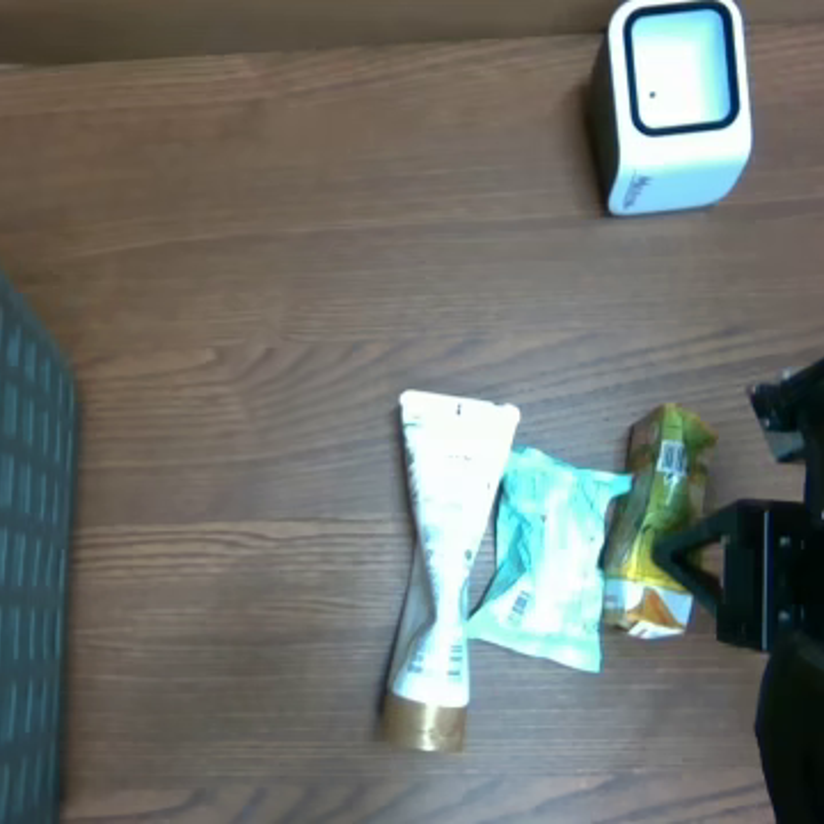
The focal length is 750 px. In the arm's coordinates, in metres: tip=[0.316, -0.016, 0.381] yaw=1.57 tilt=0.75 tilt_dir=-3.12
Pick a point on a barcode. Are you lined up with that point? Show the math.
Barcode: at (669, 454)
Where the gripper would land if it went straight down: (363, 647)
Offset right in the image ≈ 0.180 m
Offset up in the image ≈ 0.112 m
Image right, in the arm's axes = (cos(yaw), sin(yaw)) = (cos(1.57), sin(1.57)) = (0.001, 1.000)
Image up, in the arm's axes = (-sin(yaw), cos(yaw)) = (-1.000, 0.001)
Move = offset right · image right + offset up · image up = 0.180 · (0.001, 1.000) + 0.112 · (-1.000, 0.001) = (-0.112, 0.180) m
Target = tip + move = (0.316, -0.016) + (-0.112, 0.180) = (0.204, 0.164) m
Distance to move = √((-0.112)² + 0.180²) = 0.212 m
Lined up (within 0.02 m)? 0.212 ≥ 0.02, so no
